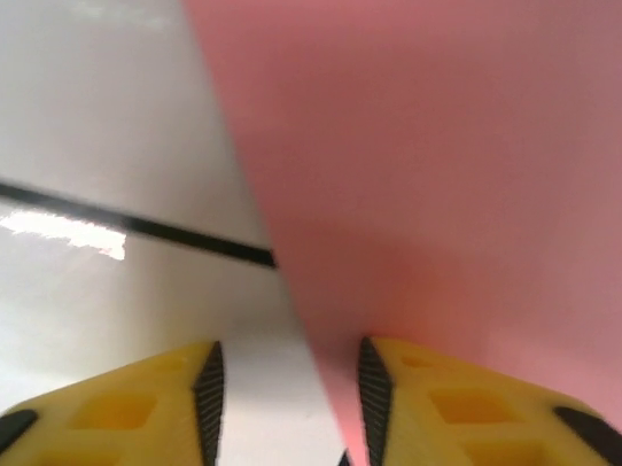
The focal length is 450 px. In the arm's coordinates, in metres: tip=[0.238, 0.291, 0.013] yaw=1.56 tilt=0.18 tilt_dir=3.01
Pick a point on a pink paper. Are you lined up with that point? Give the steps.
Pink paper: pixel (432, 78)
Spot straight below the gripper: (291, 351)
Offset right in the picture ≈ 0.025 m
Offset up in the picture ≈ 0.056 m
Picture right, in the arm's axes = (cos(yaw), sin(yaw)) = (cos(1.56), sin(1.56)) = (0.011, 1.000)
Picture up, in the arm's axes = (-sin(yaw), cos(yaw)) = (-1.000, 0.011)
Move = offset right × picture right + offset up × picture up = 0.025 × (0.011, 1.000) + 0.056 × (-1.000, 0.011) = (-0.056, 0.026) m
New position = tip + move = (0.238, 0.291) + (-0.056, 0.026) = (0.182, 0.317) m
Distance to move = √((-0.056)² + 0.026²) = 0.062 m
Lined up (within 0.02 m)? 0.062 ≥ 0.02, so no
